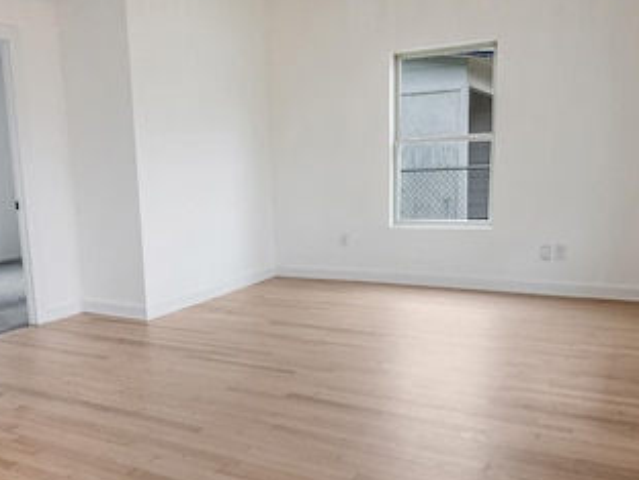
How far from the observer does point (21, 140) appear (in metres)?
4.57

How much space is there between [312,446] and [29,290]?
10.0ft

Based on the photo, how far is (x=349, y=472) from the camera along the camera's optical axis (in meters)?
2.36

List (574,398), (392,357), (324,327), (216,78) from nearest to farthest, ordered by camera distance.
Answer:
(574,398) → (392,357) → (324,327) → (216,78)

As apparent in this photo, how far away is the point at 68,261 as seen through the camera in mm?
4988

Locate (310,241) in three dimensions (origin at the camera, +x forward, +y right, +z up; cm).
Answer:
(638, -11, -2)

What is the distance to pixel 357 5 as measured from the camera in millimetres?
5871

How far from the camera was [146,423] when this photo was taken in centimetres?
284

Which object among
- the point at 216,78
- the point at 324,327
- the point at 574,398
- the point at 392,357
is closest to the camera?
the point at 574,398

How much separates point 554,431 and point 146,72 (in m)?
3.66

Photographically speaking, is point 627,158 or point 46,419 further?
point 627,158

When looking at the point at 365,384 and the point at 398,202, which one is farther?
the point at 398,202

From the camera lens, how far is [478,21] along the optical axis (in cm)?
548

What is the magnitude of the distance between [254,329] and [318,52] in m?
2.89

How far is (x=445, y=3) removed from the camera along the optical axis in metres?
5.58

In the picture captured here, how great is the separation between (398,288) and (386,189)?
92 cm

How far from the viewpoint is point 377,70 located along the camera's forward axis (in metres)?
5.90

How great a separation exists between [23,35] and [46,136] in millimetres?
711

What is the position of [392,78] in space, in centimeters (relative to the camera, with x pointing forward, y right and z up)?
(589, 64, 143)

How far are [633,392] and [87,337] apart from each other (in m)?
3.40

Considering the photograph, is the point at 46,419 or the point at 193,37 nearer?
the point at 46,419

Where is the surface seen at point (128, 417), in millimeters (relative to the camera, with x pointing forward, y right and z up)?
(2911, -916, -846)

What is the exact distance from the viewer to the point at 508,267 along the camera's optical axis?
560 centimetres
